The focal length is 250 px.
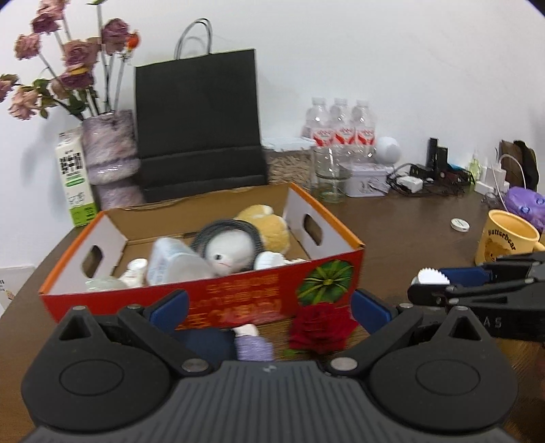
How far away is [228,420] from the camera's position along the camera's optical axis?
0.132ft

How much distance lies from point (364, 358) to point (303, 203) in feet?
1.057

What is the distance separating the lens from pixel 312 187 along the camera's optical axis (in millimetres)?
578

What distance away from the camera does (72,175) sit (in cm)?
45.1

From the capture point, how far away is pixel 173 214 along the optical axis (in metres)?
0.401

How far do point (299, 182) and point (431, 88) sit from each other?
0.572m

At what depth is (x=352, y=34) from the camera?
508 millimetres

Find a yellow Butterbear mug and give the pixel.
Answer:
[508,237]

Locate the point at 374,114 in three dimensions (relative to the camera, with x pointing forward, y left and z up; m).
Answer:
(0.620, -0.289, 0.319)

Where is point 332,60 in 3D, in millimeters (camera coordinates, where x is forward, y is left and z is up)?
(539, -159, 431)

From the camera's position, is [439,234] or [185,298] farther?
[439,234]

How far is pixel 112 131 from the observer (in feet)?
1.379

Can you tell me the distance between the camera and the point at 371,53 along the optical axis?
0.538 metres

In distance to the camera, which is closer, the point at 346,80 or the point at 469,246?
the point at 469,246

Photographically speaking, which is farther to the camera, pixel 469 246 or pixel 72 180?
pixel 72 180

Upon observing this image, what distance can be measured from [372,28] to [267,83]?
0.359 metres

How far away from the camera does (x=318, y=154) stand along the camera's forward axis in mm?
539

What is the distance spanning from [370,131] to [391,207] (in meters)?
0.225
